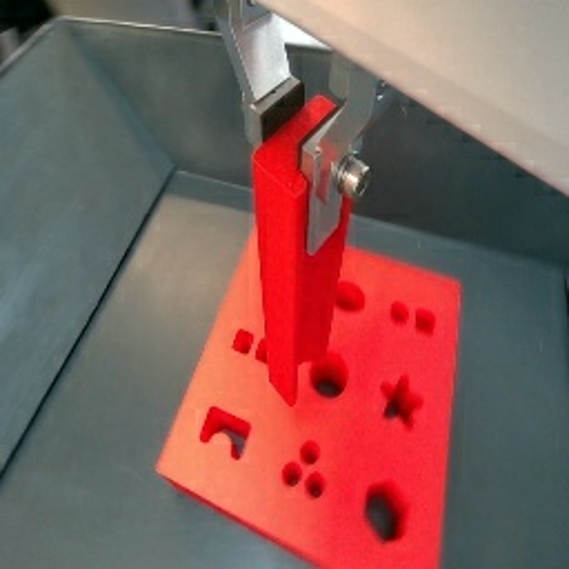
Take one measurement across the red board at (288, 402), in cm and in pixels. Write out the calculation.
Real size ≈ 23.4 cm
Opposite edges: (187, 391), (449, 420)
Size in the image = √((449 − 187)² + (420 − 391)²) = 264 px
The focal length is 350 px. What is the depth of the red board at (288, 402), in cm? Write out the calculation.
Distance from the camera = focal length × real size / size in the image = 350 × 23.4 / 264 = 31.0 cm
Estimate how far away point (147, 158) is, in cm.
50.8
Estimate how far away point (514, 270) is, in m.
0.413
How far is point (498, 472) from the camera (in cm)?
31.9
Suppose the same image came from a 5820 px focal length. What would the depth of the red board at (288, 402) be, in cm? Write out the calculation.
Distance from the camera = focal length × real size / size in the image = 5820 × 23.4 / 264 = 515.9 cm
